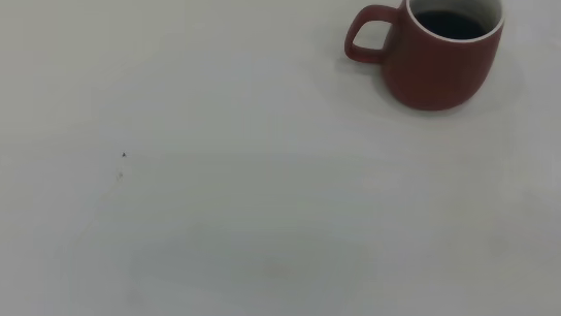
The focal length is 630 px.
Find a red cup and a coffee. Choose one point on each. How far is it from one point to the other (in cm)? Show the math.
Red cup: pixel (437, 48), depth ≈ 52.7 cm
Coffee: pixel (450, 24), depth ≈ 57.9 cm
Difference in the image plane ≈ 4.6 cm
Depth difference = 57.9 − 52.7 = 5.2 cm
Distance = √(difference in the image plane² + depth difference²) = √(4.6² + 5.2²) = 6.9 cm
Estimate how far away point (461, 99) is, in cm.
58.1
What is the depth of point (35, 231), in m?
0.547
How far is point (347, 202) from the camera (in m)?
0.551
